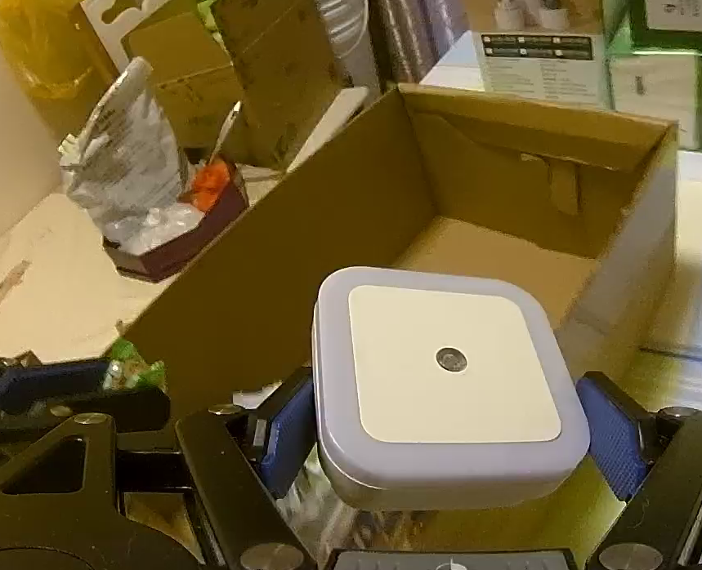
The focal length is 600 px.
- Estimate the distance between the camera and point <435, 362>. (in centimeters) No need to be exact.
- 12 centimetres
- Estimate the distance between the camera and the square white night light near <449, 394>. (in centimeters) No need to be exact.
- 12 centimetres
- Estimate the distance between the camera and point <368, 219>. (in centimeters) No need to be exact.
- 46 centimetres
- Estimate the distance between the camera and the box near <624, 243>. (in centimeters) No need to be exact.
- 27 centimetres
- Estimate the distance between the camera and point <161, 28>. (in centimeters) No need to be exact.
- 113 centimetres
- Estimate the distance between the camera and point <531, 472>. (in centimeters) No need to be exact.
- 10 centimetres
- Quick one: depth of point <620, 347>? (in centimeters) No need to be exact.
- 32 centimetres
